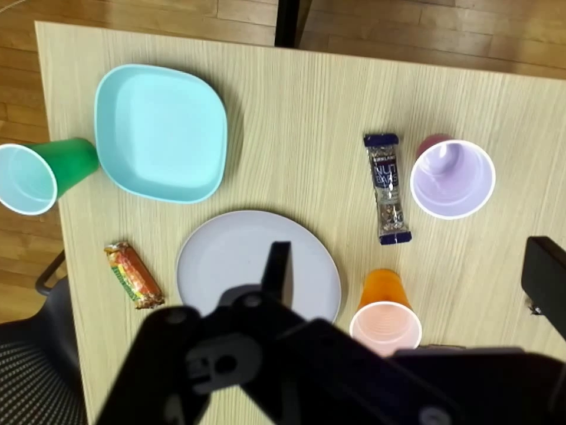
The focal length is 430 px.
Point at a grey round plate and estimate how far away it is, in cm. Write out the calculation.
Pixel: (223, 253)
Endpoints: (177, 259), (336, 268)
Span in the image = sqrt((336 - 177)^2 + (268 - 259)^2) = 159 px
Actual span: about 25.2 cm
Distance from the camera = focal length * actual span / span in the image = 430 * 25.2 / 159 = 68.2 cm
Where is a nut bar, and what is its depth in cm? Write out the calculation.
Pixel: (387, 189)
Endpoints: (380, 133), (395, 244)
Span in the image = sqrt((395 - 380)^2 + (244 - 133)^2) = 112 px
Actual span: about 16.0 cm
Distance from the camera = focal length * actual span / span in the image = 430 * 16.0 / 112 = 61.4 cm
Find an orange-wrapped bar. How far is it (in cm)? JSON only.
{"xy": [133, 275], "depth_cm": 68.2}
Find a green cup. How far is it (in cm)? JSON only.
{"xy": [70, 164], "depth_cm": 56.8}
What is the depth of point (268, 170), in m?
0.625
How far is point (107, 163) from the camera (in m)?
0.617
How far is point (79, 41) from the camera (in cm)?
59.2
